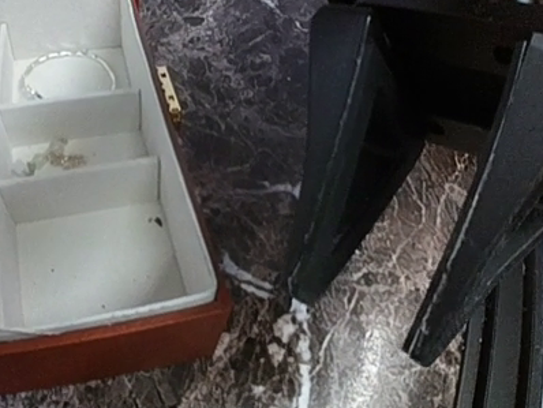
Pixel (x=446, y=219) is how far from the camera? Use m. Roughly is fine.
Roughly 0.28 meters.
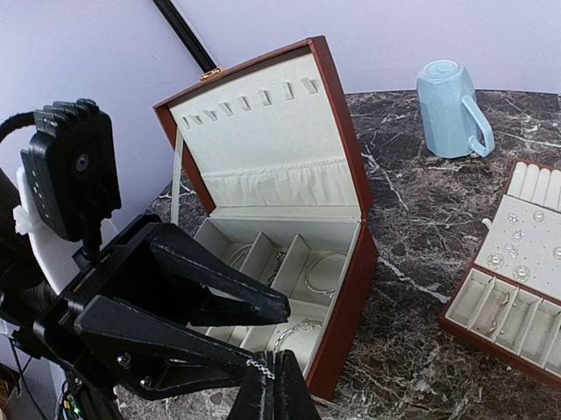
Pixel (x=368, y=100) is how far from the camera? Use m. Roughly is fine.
Roughly 0.53 meters.
